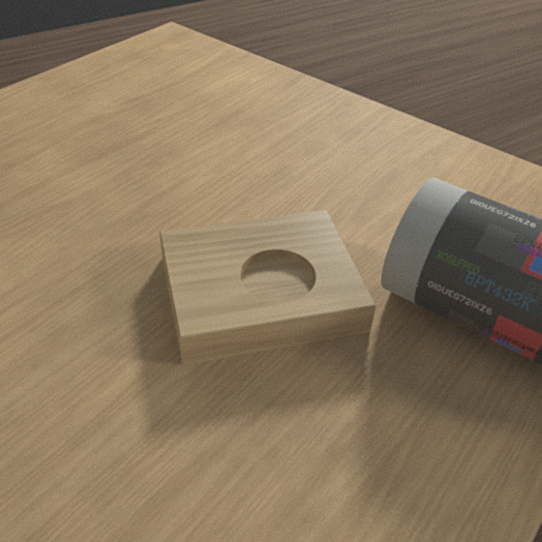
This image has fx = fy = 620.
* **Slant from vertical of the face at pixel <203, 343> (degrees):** 0
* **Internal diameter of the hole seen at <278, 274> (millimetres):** 31
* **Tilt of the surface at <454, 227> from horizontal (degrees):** 30
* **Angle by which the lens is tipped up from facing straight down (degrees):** 47
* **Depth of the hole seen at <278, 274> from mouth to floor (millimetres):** 5
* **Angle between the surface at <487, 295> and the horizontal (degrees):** 72
